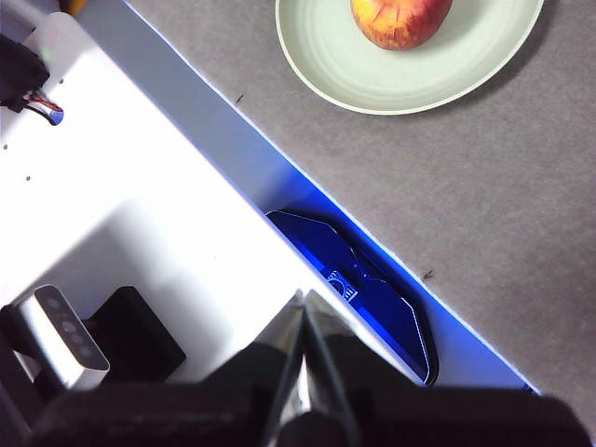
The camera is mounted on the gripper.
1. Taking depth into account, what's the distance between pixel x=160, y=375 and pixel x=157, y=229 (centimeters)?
The direct distance between pixel x=160, y=375 and pixel x=157, y=229 works out to 12 cm.
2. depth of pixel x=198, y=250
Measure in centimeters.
The camera sees pixel x=198, y=250 at a depth of 36 cm.
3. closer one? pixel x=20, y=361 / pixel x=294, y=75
In the comparison between pixel x=20, y=361 and pixel x=294, y=75, the closer to the camera is pixel x=20, y=361.
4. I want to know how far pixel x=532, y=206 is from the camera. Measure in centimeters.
Seen from the camera, pixel x=532, y=206 lies at a depth of 30 cm.
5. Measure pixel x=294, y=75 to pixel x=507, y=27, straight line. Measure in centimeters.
Pixel x=507, y=27 lies at a distance from pixel x=294, y=75 of about 17 cm.
